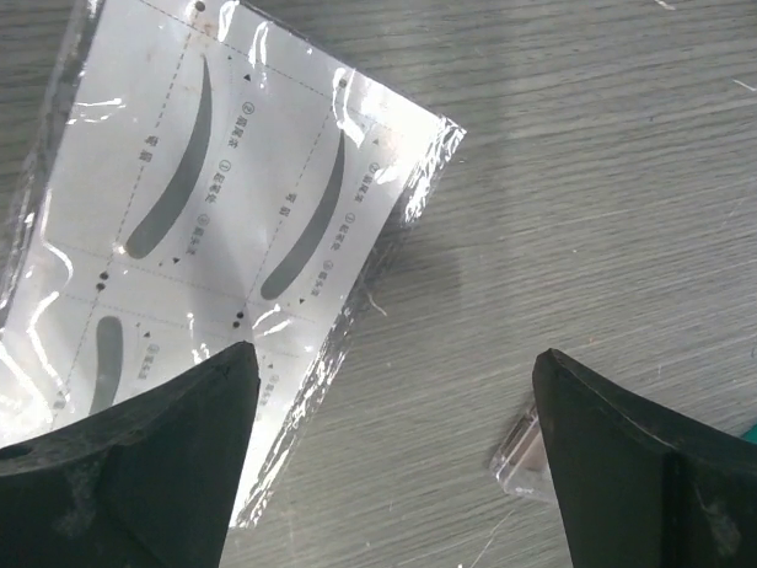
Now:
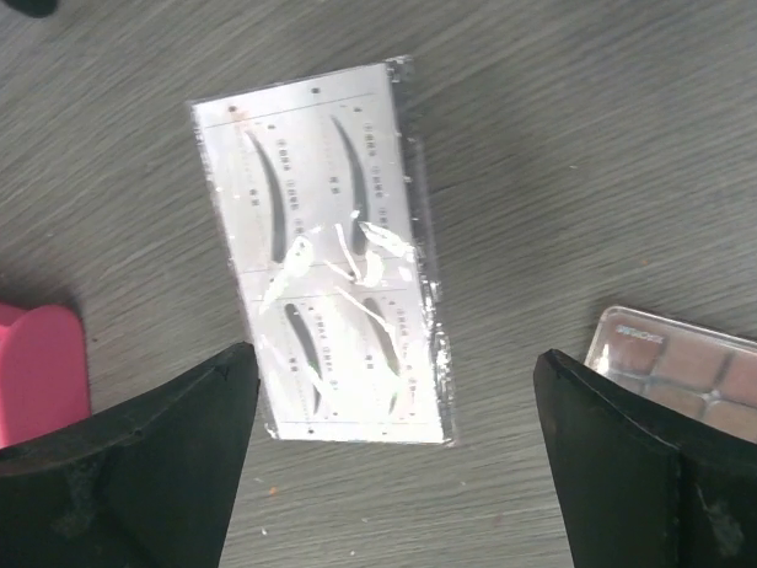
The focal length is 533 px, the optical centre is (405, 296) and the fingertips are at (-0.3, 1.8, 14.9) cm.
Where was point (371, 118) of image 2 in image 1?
[384, 162]
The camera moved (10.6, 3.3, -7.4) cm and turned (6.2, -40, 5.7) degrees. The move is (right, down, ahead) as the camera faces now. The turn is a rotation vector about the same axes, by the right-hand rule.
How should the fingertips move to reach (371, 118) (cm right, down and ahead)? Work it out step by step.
In image 1: (384, 162)
Lens distortion: small
Without the rotation = (384, 162) rotated by (-6.2, 40, -5.7) degrees = (796, 180)
Parallax in x = 796 - 371 = 425 px
Pixels from centre = 796 - 405 = 391 px
Depth = (focal length * move right - pixels from centre * move ahead) / parallax = (533 * 10.6 - 391 * (-7.4)) / 425 = (5649.8 - (-2893.4)) / 425 = 8543.2 / 425 = 20.1 cm
Right of the camera = (x - centre x) * depth / focal length = (371 - 405) * 20.1 / 533 = -1.3 cm
Down from the camera = (y - centre y) * depth / focal length = (118 - 296) * 20.1 / 533 = -6.7 cm
Offset = (right, down, depth) - fingertips = (-1.3, -6.7, 20.1) - (-0.3, 1.8, 14.9) = (-1.0, -8.5, 5.2) cm
Between the fingers? no
